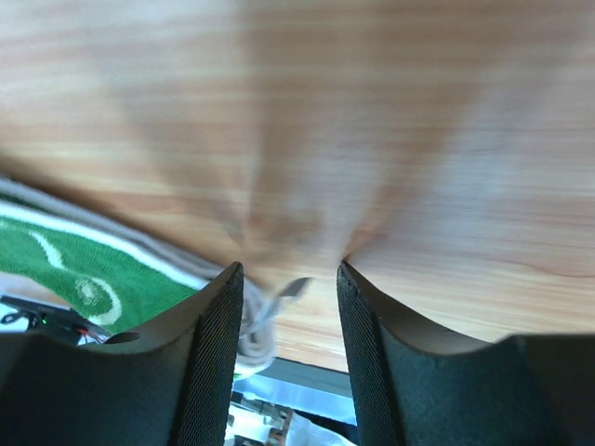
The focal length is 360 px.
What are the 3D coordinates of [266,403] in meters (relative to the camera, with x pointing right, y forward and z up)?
(-0.077, 1.012, -0.516)

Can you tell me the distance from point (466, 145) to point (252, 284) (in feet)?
0.442

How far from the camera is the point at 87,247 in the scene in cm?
17.7

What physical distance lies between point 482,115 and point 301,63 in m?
0.038

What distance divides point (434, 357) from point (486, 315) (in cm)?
12.5

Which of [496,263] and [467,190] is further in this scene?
[496,263]

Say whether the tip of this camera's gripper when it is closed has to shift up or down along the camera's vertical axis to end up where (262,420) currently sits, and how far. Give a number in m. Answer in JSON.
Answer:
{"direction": "down", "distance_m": 0.570}

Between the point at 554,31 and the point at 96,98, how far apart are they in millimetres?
106

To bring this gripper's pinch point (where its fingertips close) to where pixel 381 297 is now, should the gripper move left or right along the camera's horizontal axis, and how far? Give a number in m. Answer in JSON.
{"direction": "right", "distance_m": 0.026}

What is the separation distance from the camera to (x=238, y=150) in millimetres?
103

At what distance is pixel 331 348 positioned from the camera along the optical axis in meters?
0.277

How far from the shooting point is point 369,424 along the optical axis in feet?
0.289

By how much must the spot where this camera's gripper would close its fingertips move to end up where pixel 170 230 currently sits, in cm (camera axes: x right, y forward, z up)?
(-5.5, 1.5, 1.6)

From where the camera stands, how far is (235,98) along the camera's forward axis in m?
0.086

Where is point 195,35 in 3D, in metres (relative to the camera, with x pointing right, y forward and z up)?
(-0.020, 0.074, 0.039)

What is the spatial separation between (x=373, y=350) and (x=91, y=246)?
150mm

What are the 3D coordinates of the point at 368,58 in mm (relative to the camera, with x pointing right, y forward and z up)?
(14, 69, 31)

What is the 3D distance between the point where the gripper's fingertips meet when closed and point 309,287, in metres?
0.033

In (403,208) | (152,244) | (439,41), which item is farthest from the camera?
(152,244)

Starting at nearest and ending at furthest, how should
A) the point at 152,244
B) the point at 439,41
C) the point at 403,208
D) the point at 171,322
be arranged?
the point at 439,41 → the point at 171,322 → the point at 403,208 → the point at 152,244

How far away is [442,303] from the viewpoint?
0.504ft

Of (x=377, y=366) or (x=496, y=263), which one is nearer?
(x=377, y=366)

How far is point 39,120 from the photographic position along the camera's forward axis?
0.115m

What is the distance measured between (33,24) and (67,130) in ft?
0.130

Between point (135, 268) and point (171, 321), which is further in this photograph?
point (135, 268)

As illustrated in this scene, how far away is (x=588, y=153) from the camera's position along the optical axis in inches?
2.90

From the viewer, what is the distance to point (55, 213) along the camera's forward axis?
0.159 m
